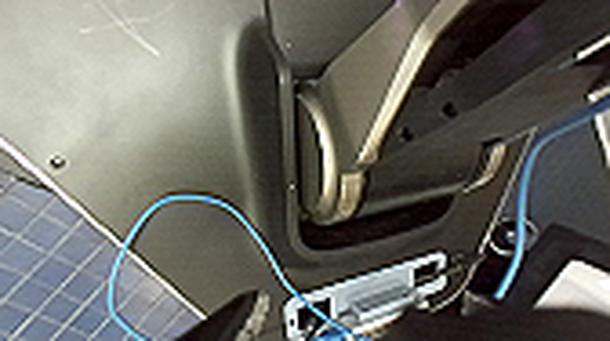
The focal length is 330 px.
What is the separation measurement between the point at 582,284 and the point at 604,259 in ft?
0.259

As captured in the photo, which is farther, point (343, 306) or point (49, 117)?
point (343, 306)

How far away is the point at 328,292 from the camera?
1.171ft

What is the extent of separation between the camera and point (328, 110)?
9.52 inches

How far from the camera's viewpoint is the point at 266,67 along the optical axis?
265mm

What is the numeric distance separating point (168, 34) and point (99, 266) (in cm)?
49.2

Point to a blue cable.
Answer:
[186, 197]

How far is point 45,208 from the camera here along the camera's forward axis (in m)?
0.522

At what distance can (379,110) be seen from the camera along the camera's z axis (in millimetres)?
212

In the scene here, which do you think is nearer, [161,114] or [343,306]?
[161,114]

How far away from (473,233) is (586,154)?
1.003 metres

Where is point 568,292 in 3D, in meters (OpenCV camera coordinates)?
(0.621, 0.261, 0.750)

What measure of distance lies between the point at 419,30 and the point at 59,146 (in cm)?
26.1

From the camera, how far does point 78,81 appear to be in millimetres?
239

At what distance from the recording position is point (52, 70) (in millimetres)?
233

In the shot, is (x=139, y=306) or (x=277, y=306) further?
(x=139, y=306)

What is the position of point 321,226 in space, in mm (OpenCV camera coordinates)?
(22, 51, 349)

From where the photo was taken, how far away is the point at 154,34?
9.99 inches
